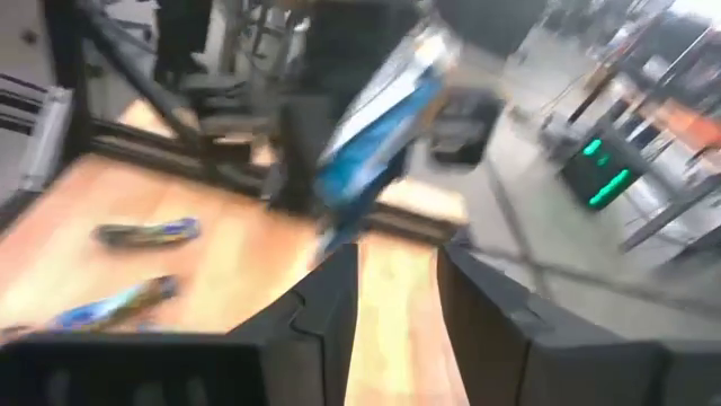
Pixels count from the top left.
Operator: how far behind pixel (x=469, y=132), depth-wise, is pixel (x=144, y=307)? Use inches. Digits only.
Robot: 8.1
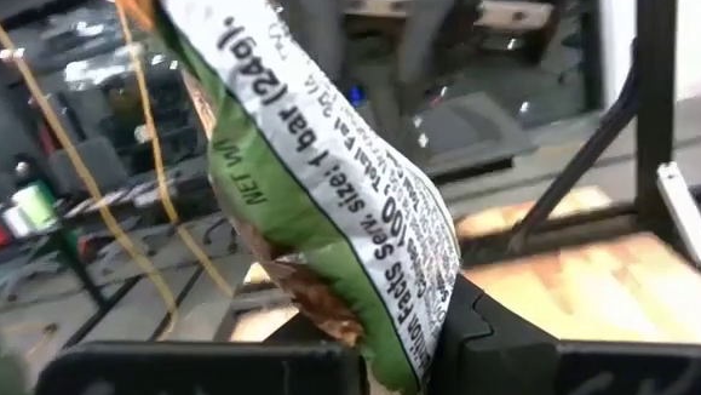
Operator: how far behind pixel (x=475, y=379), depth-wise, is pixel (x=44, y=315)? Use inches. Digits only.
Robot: 125.0
